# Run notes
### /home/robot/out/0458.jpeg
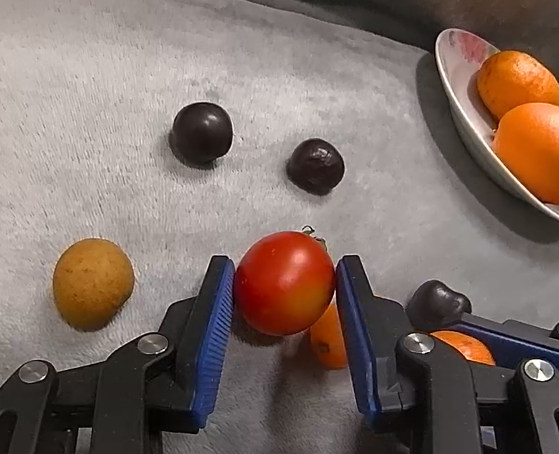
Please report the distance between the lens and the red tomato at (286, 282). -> 11.3 centimeters
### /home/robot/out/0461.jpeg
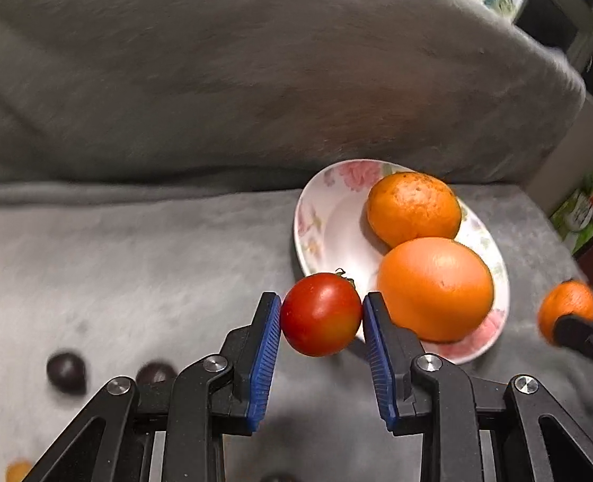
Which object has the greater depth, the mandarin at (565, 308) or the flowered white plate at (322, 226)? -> The flowered white plate
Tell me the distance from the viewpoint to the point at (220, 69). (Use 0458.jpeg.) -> 18.4 centimeters
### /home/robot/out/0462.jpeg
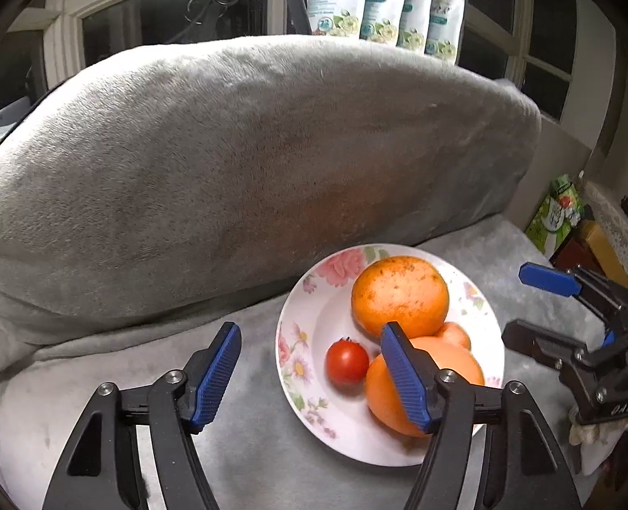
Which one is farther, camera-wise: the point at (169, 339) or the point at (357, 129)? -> The point at (169, 339)
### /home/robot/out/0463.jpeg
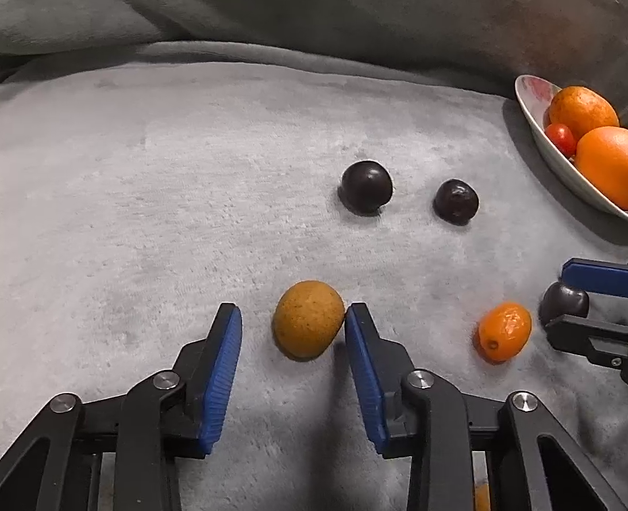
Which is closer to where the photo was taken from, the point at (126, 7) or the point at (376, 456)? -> The point at (376, 456)
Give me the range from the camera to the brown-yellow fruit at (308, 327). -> 11.5 centimeters
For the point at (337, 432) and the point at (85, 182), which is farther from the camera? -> The point at (85, 182)
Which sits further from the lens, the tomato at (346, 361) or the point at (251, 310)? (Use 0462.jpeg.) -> The point at (251, 310)
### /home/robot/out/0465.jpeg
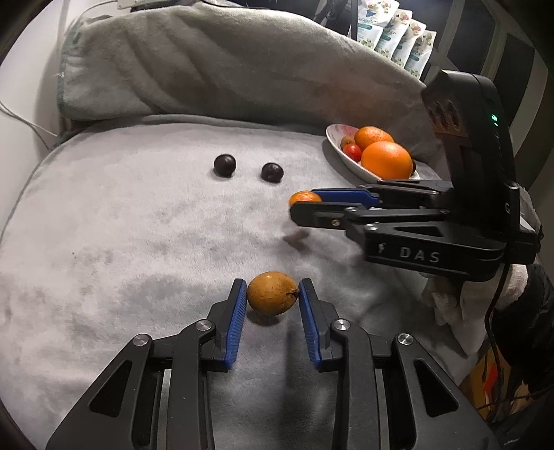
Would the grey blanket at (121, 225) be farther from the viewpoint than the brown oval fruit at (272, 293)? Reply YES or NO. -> YES
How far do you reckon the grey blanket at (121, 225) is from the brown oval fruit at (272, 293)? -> 13.7 centimeters
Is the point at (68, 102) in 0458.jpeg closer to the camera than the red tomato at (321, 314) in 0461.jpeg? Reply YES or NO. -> NO
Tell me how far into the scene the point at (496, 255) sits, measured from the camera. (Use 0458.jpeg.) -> 20.9 centimeters
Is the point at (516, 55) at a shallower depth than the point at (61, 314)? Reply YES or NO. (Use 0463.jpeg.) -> NO
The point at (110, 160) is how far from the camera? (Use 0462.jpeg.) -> 8.1 centimeters
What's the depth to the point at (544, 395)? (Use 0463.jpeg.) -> 13.1 centimeters
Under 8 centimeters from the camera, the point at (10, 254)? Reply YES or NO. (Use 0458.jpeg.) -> NO
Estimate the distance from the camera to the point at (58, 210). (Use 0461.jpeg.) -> 18.9 centimeters
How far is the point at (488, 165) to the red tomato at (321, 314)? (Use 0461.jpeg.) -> 32.7 centimeters
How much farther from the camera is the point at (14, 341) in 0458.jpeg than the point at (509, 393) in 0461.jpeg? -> 3.8 centimeters
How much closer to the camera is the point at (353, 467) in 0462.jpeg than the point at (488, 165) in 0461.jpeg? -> 20.5 centimeters
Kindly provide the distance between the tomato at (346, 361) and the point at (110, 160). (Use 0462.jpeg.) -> 17.3 centimeters
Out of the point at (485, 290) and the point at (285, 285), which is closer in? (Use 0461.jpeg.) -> The point at (485, 290)
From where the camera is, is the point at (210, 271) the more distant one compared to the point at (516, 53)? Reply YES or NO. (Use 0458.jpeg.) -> NO
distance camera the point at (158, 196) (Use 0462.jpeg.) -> 10.4 centimeters
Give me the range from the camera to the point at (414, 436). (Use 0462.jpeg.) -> 12.2 centimeters
